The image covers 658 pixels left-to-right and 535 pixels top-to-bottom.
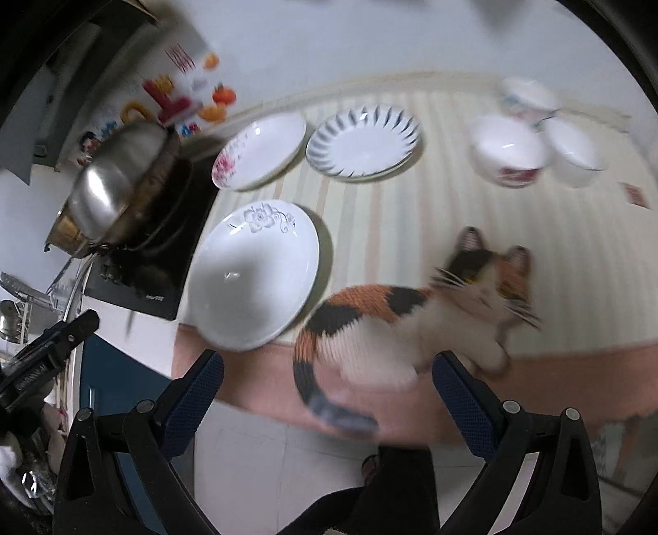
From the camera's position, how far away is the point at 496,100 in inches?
12.16

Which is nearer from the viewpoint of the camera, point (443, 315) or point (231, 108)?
point (443, 315)

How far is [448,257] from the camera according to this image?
26.0 centimetres

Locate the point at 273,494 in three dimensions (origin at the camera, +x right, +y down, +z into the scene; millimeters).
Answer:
(-263, 999, 855)

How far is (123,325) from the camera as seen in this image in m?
0.404

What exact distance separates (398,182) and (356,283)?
0.495 feet

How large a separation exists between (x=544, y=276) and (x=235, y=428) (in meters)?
1.281

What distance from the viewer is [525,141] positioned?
269 mm

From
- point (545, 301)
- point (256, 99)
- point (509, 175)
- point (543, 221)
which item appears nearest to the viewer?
point (545, 301)

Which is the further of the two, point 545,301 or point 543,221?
point 543,221

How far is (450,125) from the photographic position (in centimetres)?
32.5

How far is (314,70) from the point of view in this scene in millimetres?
352

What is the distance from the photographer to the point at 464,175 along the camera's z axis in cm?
28.6

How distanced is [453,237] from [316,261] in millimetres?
163

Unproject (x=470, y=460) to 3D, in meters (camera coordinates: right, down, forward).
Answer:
(0.543, 0.691, 0.683)

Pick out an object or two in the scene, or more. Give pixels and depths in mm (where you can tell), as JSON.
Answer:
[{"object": "calico cat", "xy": [411, 321], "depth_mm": 249}, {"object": "striped table", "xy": [554, 246]}, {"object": "steel-lidded pot", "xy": [119, 185], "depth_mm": 289}, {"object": "grey-flower plate", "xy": [255, 275], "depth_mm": 331}, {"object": "pink-flower plate", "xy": [260, 150], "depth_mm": 451}, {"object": "blue-streaked plate", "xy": [364, 142], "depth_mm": 365}]

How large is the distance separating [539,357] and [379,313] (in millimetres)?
184

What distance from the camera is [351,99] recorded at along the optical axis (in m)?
0.402
